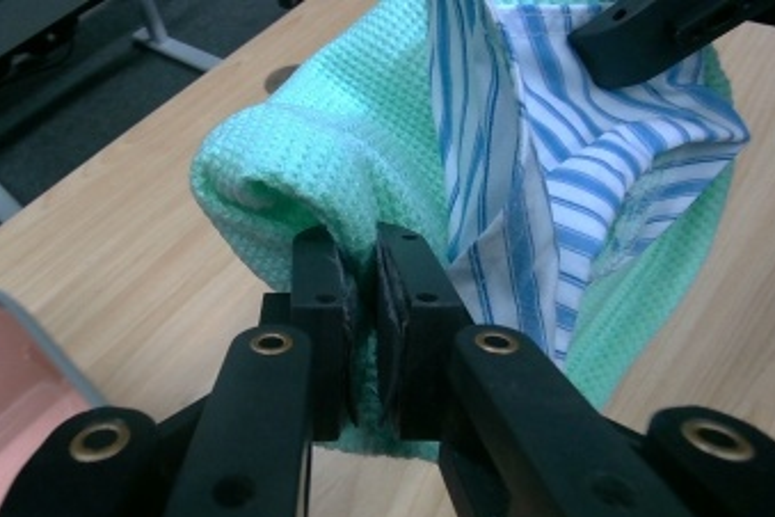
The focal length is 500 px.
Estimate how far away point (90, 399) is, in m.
0.21
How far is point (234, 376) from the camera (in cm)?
6.7
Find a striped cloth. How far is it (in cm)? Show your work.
Location: (606, 154)
Opposite edges: (430, 58), (652, 241)
Size in the image = √((652 − 430)² + (241 − 58)²) = 288 px
Actual size ≈ 8.0 cm
Distance = focal length × actual size ÷ size in the image = 500 × 8.0 ÷ 288 = 13.9 cm
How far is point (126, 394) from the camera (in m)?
0.30
